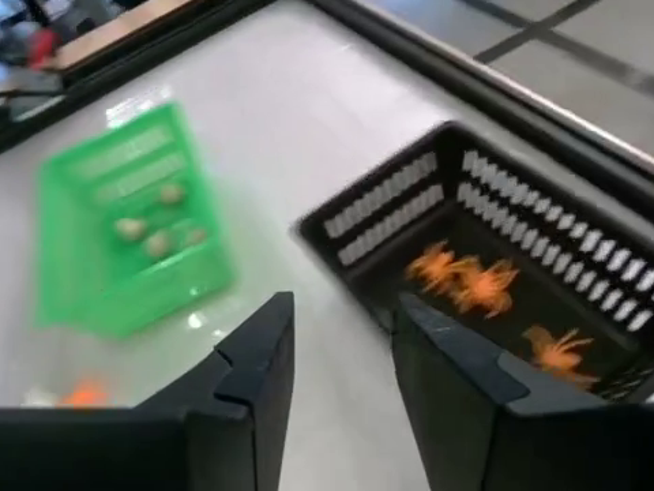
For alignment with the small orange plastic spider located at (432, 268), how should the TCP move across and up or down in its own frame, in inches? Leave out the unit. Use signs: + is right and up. +2.3, -1.8
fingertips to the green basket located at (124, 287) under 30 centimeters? Yes.
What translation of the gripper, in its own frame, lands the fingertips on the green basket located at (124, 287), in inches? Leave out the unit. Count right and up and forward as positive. -4.4, -2.1, +4.8
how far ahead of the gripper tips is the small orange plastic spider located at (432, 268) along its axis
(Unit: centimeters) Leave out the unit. 13.4
